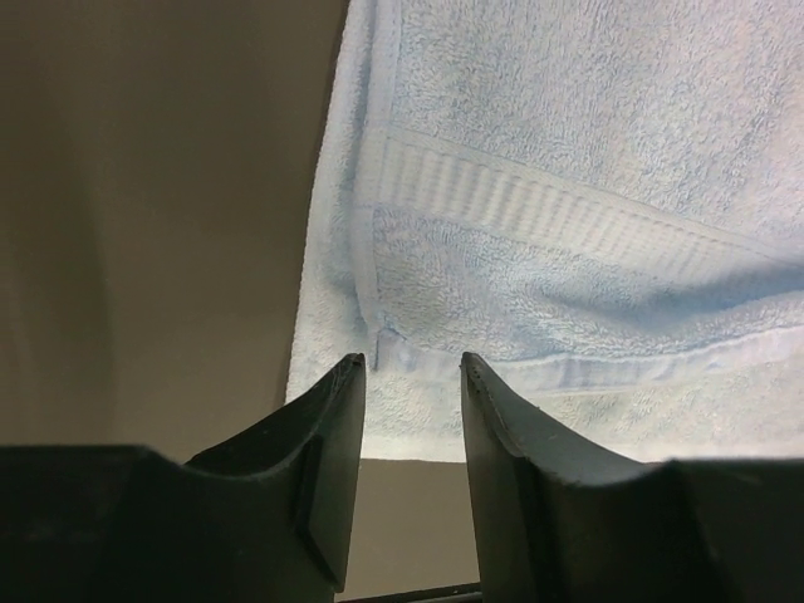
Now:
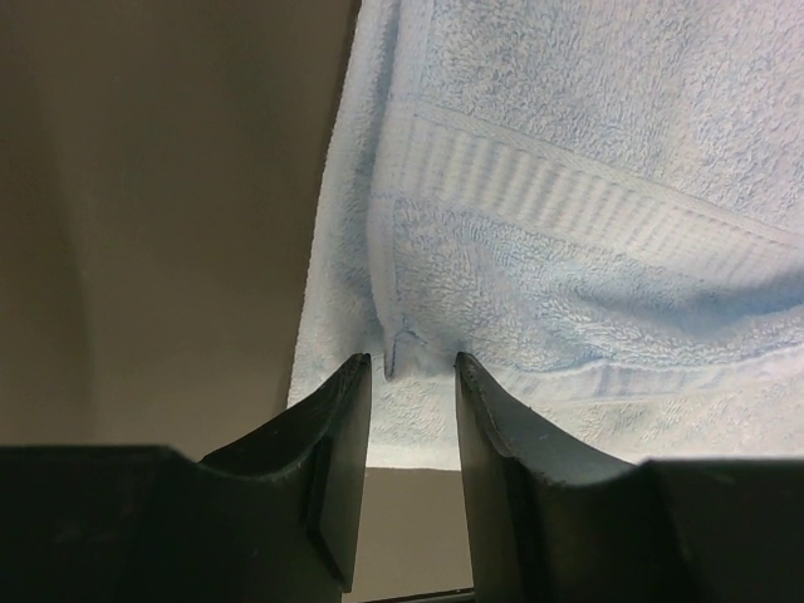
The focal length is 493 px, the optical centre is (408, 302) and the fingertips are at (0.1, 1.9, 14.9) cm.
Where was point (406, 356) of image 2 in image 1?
[389, 350]
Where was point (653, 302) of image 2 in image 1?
[613, 298]
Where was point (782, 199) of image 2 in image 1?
[717, 202]
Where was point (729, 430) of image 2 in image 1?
[699, 421]
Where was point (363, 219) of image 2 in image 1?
[348, 227]
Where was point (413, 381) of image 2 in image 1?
[399, 375]
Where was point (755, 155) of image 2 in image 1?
[688, 164]
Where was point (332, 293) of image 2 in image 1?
[323, 294]
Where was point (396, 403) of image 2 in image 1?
[384, 396]
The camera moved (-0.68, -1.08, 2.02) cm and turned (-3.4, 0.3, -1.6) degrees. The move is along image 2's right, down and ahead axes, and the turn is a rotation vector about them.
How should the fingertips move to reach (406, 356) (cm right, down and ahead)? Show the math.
Match in image 1: (389, 350)
Lens distortion: small
With the camera's turn undone = (389, 350) rotated by (3.4, -0.3, 1.6) degrees = (386, 320)
Parallax in y = 320 - 356 = -36 px
Pixels from centre = 320 - 302 = 18 px
Depth = (focal length * move down - pixels from centre * move ahead) / parallax = (493 * (-1.08) - 18 * 2.02) / (-36) = (-532.44 - 36.36) / (-36) = -568.8 / (-36) = 15.8 cm
Right of the camera = (x - centre x) * depth / focal length = (406 - 408) * 15.8 / 493 = -0.1 cm
Down from the camera = (y - centre y) * depth / focal length = (356 - 302) * 15.8 / 493 = 1.7 cm
From the fingertips = (right, down, depth) - fingertips = (-0.1, 1.7, 15.8) - (0.1, 1.9, 14.9) = (-0.2, -0.2, 0.9) cm
Between the fingers? maybe
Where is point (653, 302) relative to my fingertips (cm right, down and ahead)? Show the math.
Match in image 1: (613, 298)
Lens distortion: small
With the camera's turn undone = (613, 298) rotated by (3.4, -0.3, 1.6) degrees = (611, 274)
Parallax in x = 611 - 653 = -42 px
Pixels from centre = 611 - 408 = 203 px
Depth = (focal length * move right - pixels from centre * move ahead) / parallax = (493 * (-0.68) - 203 * 2.02) / (-42) = (-335.24 - 410.06) / (-42) = -745.3 / (-42) = 17.7 cm
Right of the camera = (x - centre x) * depth / focal length = (653 - 408) * 17.7 / 493 = 8.8 cm
Down from the camera = (y - centre y) * depth / focal length = (302 - 302) * 17.7 / 493 = 0.0 cm
From the fingertips = (right, down, depth) - fingertips = (8.8, 0.0, 17.7) - (0.1, 1.9, 14.9) = (8.7, -1.9, 2.8) cm
Between the fingers? no
